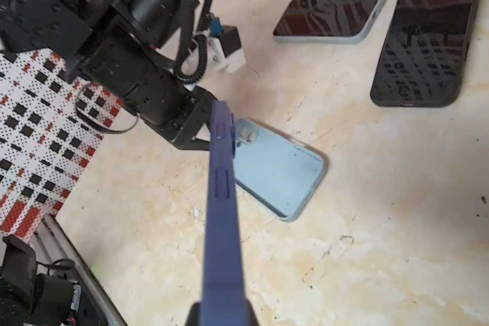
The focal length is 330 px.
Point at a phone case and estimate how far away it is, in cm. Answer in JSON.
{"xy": [278, 170], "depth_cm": 37.1}
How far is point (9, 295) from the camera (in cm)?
40.6
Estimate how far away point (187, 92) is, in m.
0.359
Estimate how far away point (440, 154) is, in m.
0.269
